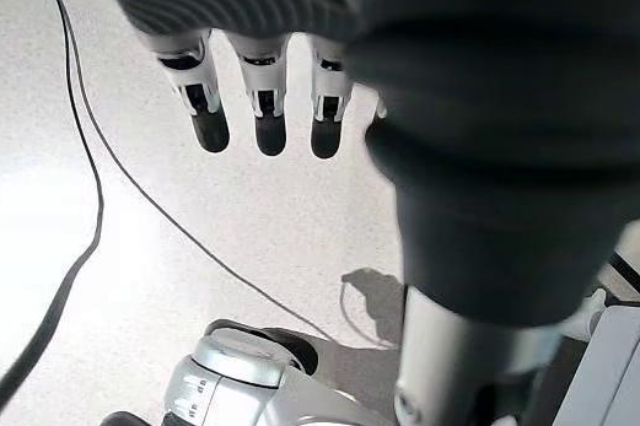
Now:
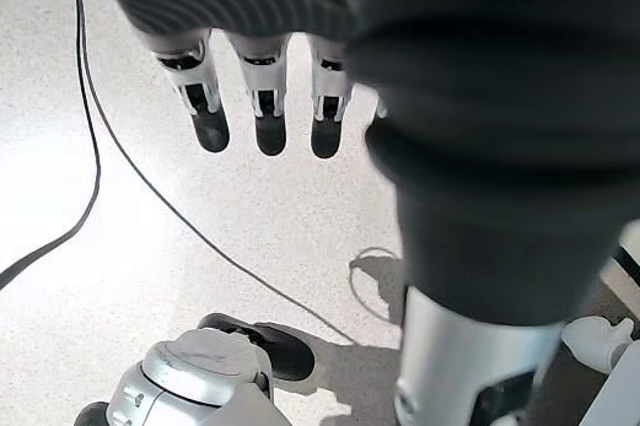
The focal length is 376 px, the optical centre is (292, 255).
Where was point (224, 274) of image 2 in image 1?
[225, 281]
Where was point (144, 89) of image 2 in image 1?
[136, 114]
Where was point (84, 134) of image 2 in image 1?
[82, 161]
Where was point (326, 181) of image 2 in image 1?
[313, 186]
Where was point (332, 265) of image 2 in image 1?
[326, 265]
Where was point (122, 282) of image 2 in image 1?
[128, 298]
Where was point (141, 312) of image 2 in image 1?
[149, 324]
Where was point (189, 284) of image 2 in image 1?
[193, 293]
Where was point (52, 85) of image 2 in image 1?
[48, 116]
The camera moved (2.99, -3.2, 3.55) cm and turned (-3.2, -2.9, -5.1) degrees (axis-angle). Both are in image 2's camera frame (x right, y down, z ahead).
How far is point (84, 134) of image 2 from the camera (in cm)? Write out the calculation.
Same point in image 1: (82, 161)
Lens distortion: small
Without the rotation = (82, 161) rotated by (3.2, 2.9, 5.1) degrees = (113, 124)
Parallax in x = 113 - 84 = 29 px
Pixels from centre = 113 - 292 = -179 px
Depth = (focal length * move right - pixels from centre * move ahead) / parallax = (376 * 2.99 - (-179) * 3.55) / 29 = (1124.24 - (-635.45)) / 29 = 1759.69 / 29 = 60.7 cm
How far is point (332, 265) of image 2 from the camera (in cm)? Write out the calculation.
Same point in image 1: (326, 265)
Lens distortion: small
Without the rotation = (326, 265) rotated by (3.2, 2.9, 5.1) degrees = (345, 248)
Parallax in y = 248 - 265 = -17 px
Pixels from centre = 248 - 255 = -7 px
Depth = (focal length * move down - pixels from centre * move ahead) / parallax = (376 * (-3.2) - (-7) * 3.55) / (-17) = (-1203.2 - (-24.85)) / (-17) = -1178.35 / (-17) = 69.3 cm
